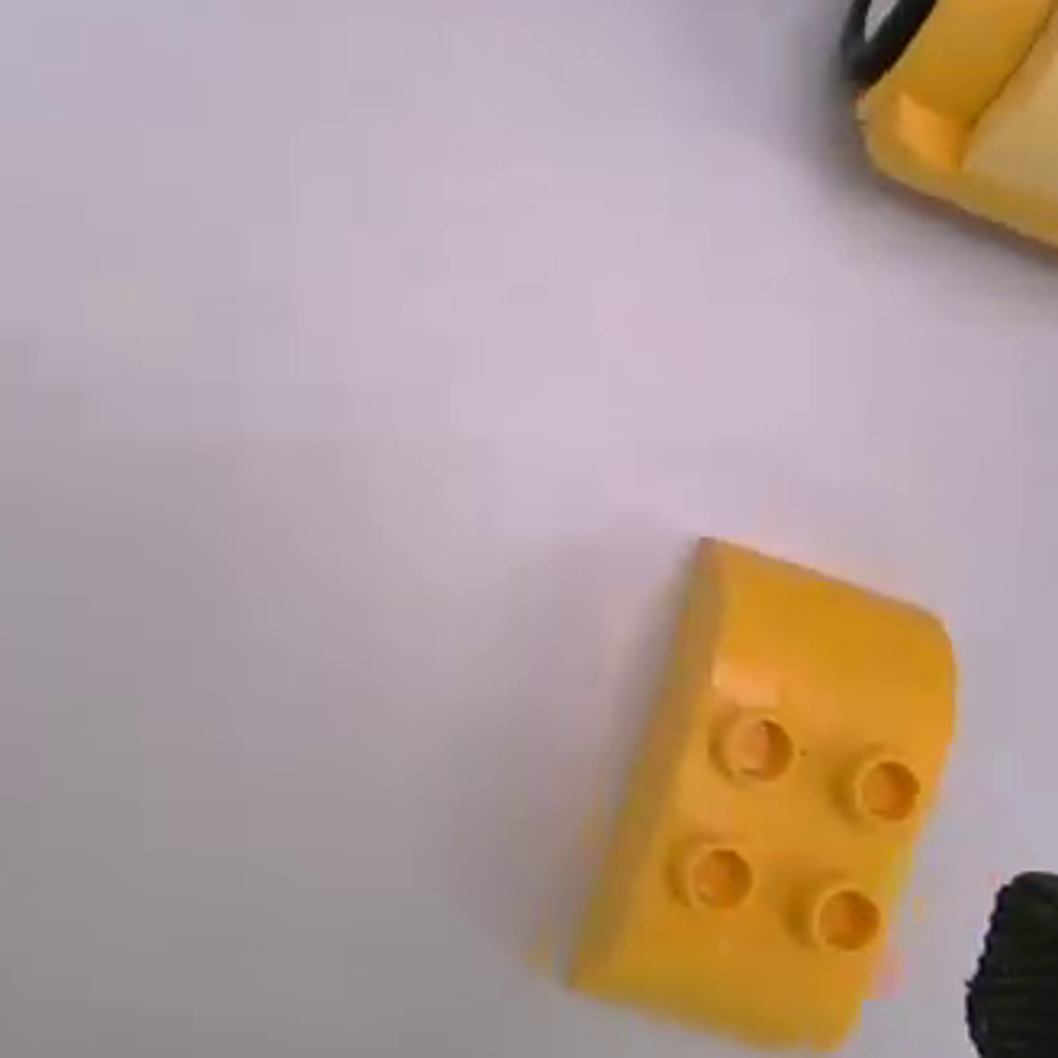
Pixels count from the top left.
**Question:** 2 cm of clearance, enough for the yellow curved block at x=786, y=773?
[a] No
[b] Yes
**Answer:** [a]

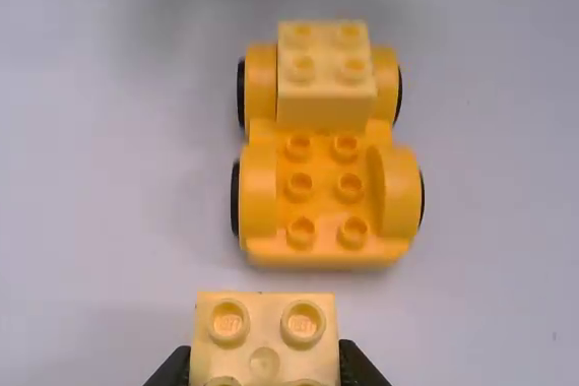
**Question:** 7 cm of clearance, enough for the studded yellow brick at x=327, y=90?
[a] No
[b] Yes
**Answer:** [b]

